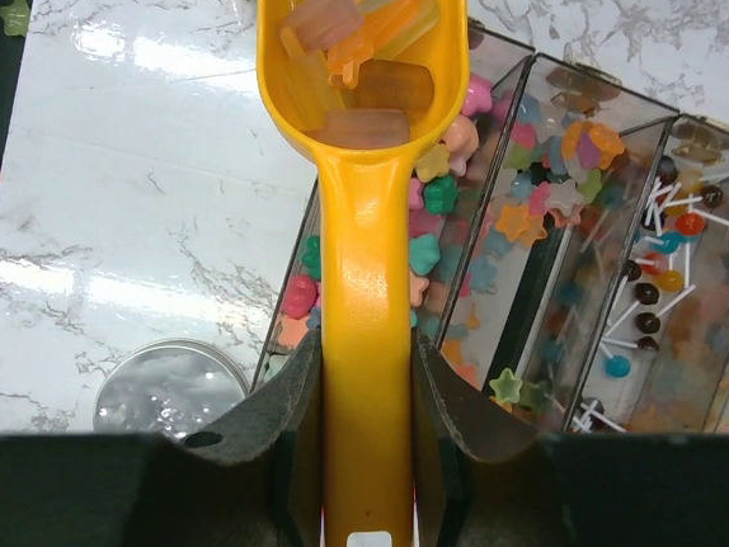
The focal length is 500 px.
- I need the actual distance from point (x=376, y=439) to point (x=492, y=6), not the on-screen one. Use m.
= 0.274
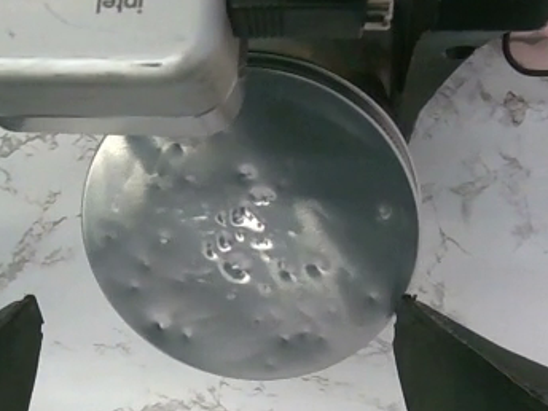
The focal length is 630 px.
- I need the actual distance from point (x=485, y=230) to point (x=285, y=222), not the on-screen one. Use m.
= 0.134
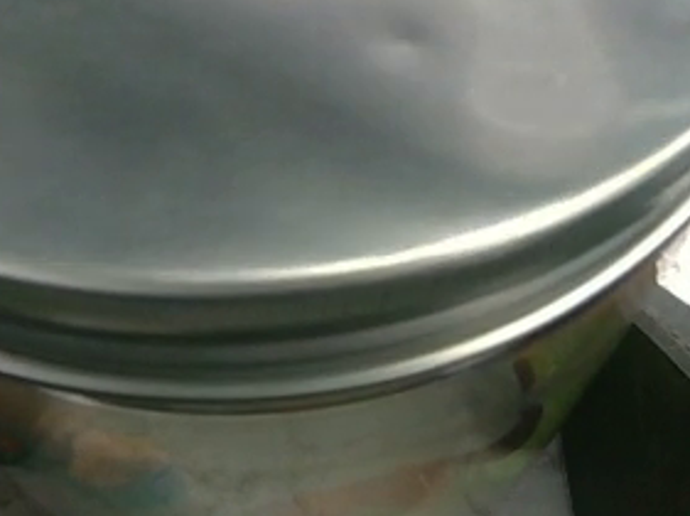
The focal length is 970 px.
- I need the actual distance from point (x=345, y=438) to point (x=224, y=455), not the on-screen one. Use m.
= 0.008
